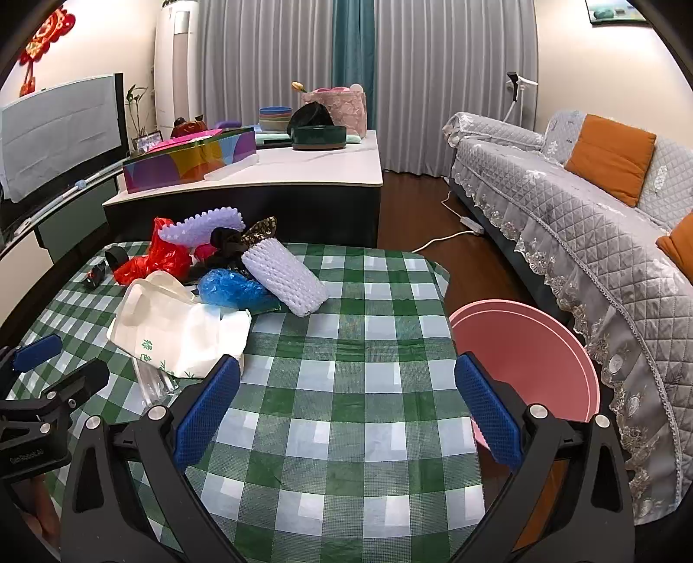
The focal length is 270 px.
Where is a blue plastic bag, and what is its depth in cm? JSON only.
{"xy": [225, 288], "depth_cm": 23.0}
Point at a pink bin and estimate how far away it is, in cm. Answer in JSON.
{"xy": [520, 344], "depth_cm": 35.0}
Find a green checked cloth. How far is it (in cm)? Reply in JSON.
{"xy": [342, 450], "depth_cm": 16.5}
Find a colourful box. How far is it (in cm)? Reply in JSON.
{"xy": [186, 163], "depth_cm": 36.2}
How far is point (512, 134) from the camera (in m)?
1.26
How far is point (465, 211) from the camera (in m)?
1.37
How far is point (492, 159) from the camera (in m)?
0.93
